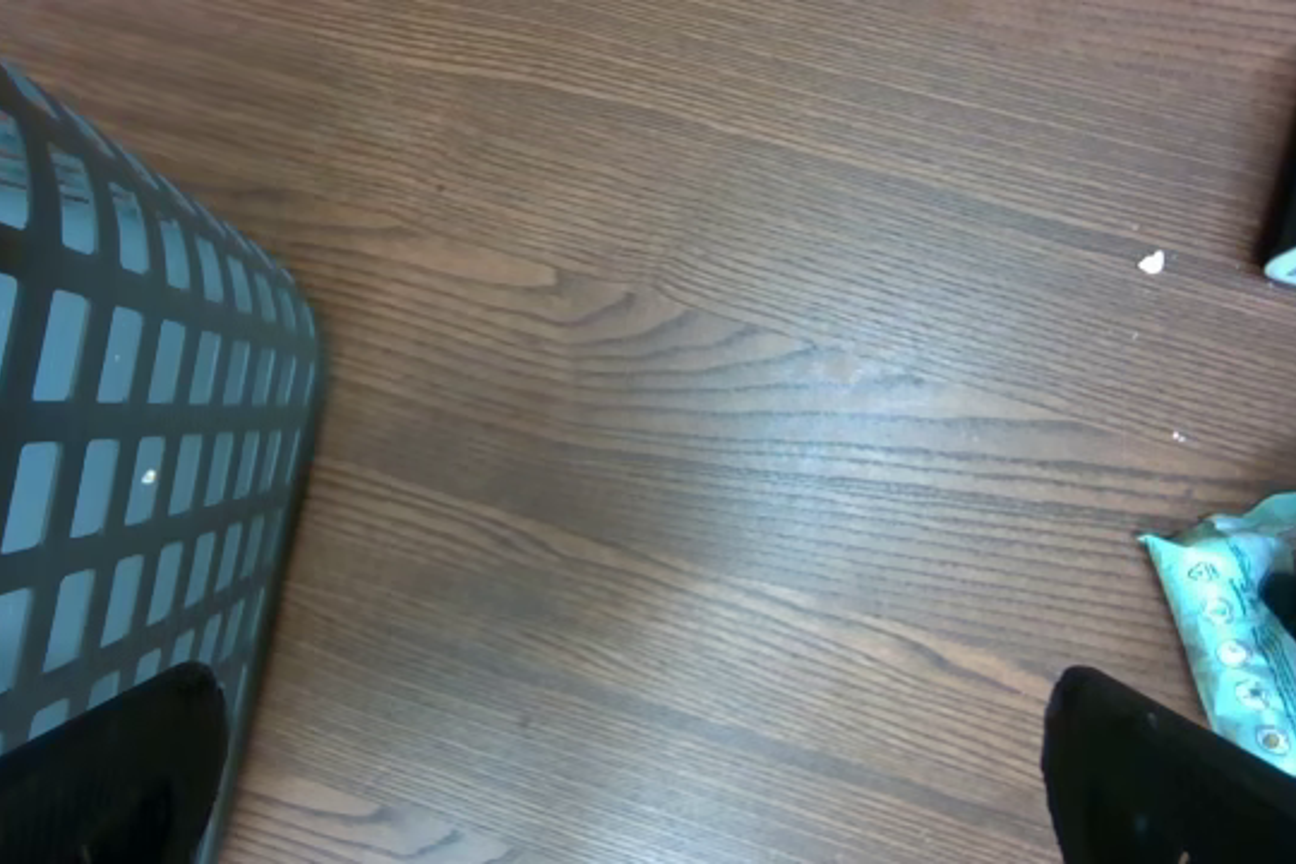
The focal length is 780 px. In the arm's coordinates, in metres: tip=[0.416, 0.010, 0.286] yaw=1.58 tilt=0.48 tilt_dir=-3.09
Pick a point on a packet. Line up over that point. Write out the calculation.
Packet: pixel (1246, 649)
Spot straight below the gripper: (635, 515)
Offset right in the image ~ 0.279 m
Offset up in the image ~ -0.058 m
Image right, in the arm's axes = (cos(yaw), sin(yaw)) = (cos(1.58), sin(1.58)) = (-0.009, 1.000)
Image up, in the arm's axes = (-sin(yaw), cos(yaw)) = (-1.000, -0.009)
Move = offset right * image right + offset up * image up = 0.279 * (-0.009, 1.000) + (-0.058) * (-1.000, -0.009) = (0.055, 0.280) m
Target = tip + move = (0.416, 0.010) + (0.055, 0.280) = (0.471, 0.290) m
Distance to move = sqrt(0.055**2 + 0.280**2) = 0.285 m
Lined up before the move (within 0.02 m)? 0.285 >= 0.02, so no
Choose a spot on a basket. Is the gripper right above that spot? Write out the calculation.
Basket: pixel (97, 481)
Spot straight below the gripper: (635, 515)
Offset right in the image ~ -0.153 m
Offset up in the image ~ 0.021 m
Image right, in the arm's axes = (cos(yaw), sin(yaw)) = (cos(1.58), sin(1.58)) = (-0.009, 1.000)
Image up, in the arm's axes = (-sin(yaw), cos(yaw)) = (-1.000, -0.009)
Move = offset right * image right + offset up * image up = -0.153 * (-0.009, 1.000) + 0.021 * (-1.000, -0.009) = (-0.020, -0.153) m
Target = tip + move = (0.416, 0.010) + (-0.020, -0.153) = (0.396, -0.143) m
Distance to move = sqrt((-0.020)**2 + (-0.153)**2) = 0.154 m
Lined up (within 0.02 m)? 0.154 >= 0.02, so no
